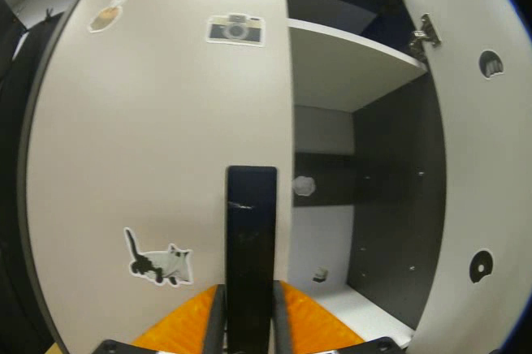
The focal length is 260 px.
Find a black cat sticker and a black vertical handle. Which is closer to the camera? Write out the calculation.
Black cat sticker: pixel (157, 265), depth ≈ 17.8 cm
Black vertical handle: pixel (251, 180), depth ≈ 14.2 cm
Depths: 14.2 < 17.8
Answer: black vertical handle
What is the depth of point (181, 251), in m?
0.178
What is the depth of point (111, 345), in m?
0.068
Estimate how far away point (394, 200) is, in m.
0.370
